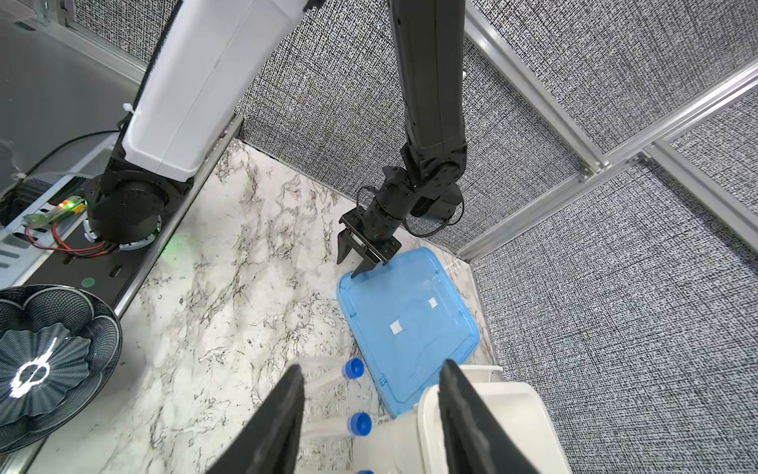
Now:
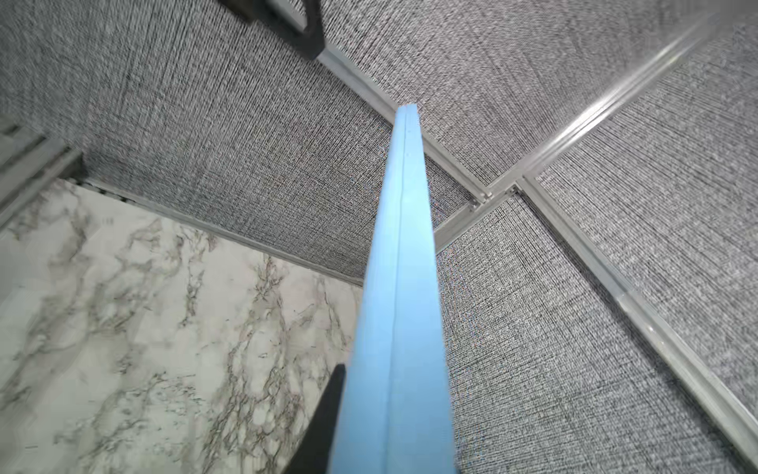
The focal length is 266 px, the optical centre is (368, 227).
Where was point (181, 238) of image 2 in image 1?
[314, 192]
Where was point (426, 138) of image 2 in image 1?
[547, 100]
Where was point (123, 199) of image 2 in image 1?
[272, 157]
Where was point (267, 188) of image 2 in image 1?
[379, 152]
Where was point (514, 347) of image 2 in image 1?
[629, 320]
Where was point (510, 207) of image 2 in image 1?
[631, 177]
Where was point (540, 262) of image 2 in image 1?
[670, 234]
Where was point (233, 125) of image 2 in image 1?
[362, 92]
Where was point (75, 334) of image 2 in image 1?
[262, 254]
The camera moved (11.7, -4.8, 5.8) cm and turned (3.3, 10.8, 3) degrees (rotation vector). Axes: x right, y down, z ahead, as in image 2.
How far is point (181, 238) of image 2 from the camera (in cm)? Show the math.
In image 1: (314, 192)
Lens distortion: small
Without the rotation = (314, 192) rotated by (-3.3, -10.8, -3) degrees = (258, 210)
Shift in x = 258 − 181 = 77 px
Pixels from centre = 258 − 368 = -110 px
Depth = (focal length × move right − pixels from centre × move ahead) / shift = (266 × 11.7 − (-110) × 5.8) / 77 = (3112.2 − (-638)) / 77 = 3750.2 / 77 = 48.7 cm
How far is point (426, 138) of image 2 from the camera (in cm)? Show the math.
In image 1: (547, 100)
Lens distortion: small, but non-square pixels can throw off triangulation
Depth by eye ≈ 51.4 cm
